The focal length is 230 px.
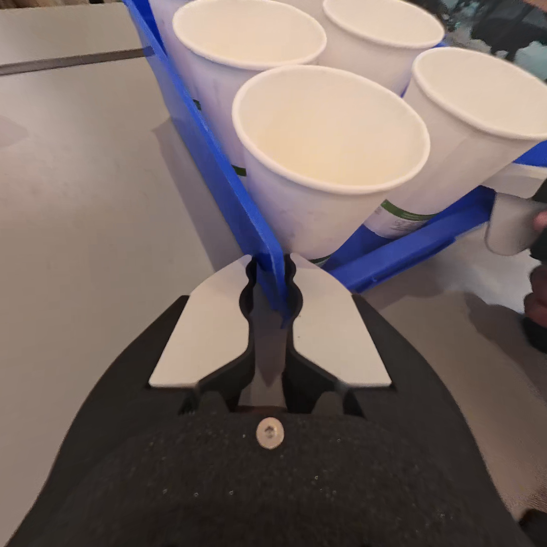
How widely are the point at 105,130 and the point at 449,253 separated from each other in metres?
0.374

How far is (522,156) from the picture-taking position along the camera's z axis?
0.546 feet

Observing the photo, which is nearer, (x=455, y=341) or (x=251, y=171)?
(x=251, y=171)

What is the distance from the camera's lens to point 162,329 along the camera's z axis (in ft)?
0.258

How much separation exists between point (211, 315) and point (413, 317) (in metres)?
0.172

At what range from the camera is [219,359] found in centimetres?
6.9

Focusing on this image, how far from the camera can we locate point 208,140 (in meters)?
0.119

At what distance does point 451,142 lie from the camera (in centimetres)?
12.9

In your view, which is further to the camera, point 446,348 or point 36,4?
point 36,4

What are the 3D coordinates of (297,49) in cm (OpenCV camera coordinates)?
(1.4, -12.8, 13.2)

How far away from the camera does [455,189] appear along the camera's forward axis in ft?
0.501

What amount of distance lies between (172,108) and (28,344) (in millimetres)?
215

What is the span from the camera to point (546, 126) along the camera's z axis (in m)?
0.119

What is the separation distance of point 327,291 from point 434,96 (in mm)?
121

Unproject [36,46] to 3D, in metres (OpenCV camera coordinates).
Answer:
(-0.310, -0.297, 0.300)

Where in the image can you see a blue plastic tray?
(207, 153)

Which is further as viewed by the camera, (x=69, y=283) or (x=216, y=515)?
(x=69, y=283)

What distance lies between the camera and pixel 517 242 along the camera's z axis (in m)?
0.165
